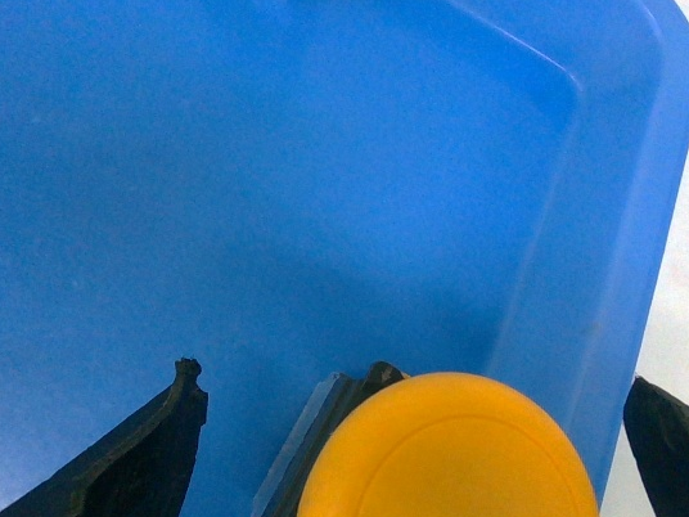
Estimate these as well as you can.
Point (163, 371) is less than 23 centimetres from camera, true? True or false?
True.
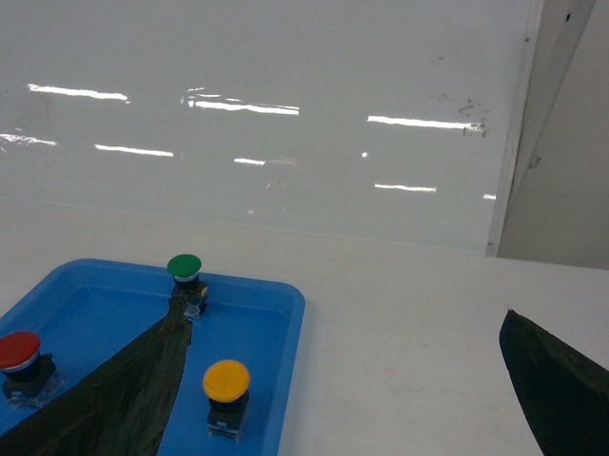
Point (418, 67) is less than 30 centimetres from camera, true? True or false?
False.
